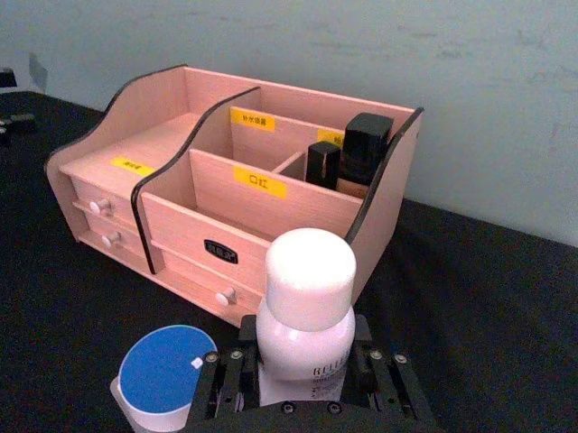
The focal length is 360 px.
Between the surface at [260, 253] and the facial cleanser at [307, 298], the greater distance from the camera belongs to the surface at [260, 253].
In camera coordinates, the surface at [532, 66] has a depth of 32cm.
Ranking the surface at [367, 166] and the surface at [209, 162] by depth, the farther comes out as the surface at [209, 162].
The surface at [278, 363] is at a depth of 14cm.
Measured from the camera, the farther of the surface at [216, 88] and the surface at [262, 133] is the surface at [216, 88].
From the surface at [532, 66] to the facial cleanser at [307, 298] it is 34cm.
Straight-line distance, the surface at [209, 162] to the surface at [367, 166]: 13cm.
